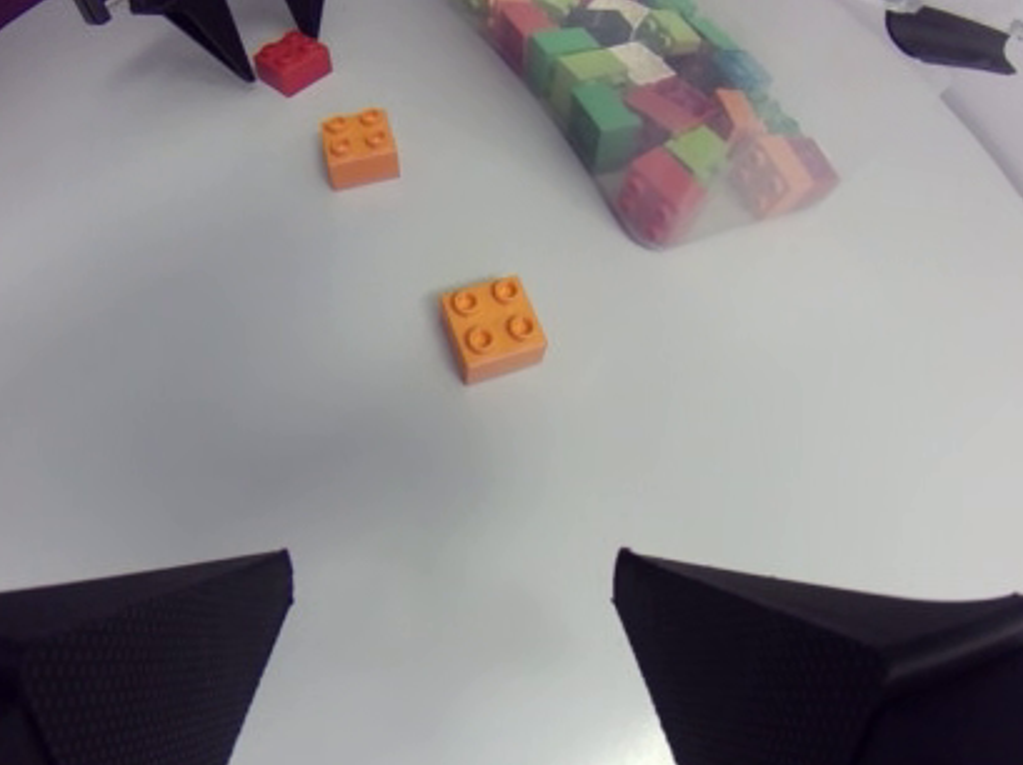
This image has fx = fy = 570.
Prompt: If each half of the frame held a separate inventory, which half's inventory, left or right, would contain the red duplo brick at (291, 61)?
Response: left

Prompt: If the image were rotated 180 degrees, which side of the orange brick at (491, 321) would the red duplo brick at (291, 61) be on, left or right?
Response: right

